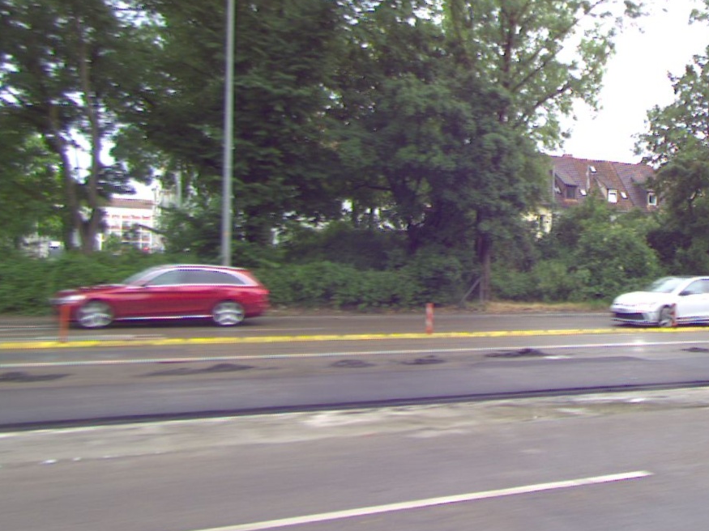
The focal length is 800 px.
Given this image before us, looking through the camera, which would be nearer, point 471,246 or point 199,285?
point 199,285

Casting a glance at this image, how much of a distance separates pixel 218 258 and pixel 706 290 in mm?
13477

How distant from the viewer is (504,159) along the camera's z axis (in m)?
27.5

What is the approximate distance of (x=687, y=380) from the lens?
10.6 meters

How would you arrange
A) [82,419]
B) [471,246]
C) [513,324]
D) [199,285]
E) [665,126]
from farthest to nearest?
[665,126]
[471,246]
[199,285]
[513,324]
[82,419]

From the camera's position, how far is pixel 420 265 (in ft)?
83.9

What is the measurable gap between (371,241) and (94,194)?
10196 millimetres

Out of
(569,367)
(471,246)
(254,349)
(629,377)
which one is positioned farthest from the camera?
(471,246)

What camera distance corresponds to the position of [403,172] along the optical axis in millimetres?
28360

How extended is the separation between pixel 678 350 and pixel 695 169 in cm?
1850

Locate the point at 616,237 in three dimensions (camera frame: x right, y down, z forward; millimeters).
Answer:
(9916, -1040, 29144)

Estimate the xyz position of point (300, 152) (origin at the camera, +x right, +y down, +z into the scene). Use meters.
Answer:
(-1.59, -3.44, 26.18)

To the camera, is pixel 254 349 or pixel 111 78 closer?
pixel 254 349

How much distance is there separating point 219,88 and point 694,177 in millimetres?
17756

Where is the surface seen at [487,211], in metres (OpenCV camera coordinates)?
(4.43, -1.73, 26.25)

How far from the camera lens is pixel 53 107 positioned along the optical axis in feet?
85.8

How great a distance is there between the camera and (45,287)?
21.9 m

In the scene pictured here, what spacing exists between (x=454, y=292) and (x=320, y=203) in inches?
205

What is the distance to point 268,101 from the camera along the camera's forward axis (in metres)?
25.4

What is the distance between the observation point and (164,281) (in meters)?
19.9

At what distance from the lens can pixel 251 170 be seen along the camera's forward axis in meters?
27.1

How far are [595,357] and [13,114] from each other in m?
19.7

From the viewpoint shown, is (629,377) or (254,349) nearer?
(629,377)
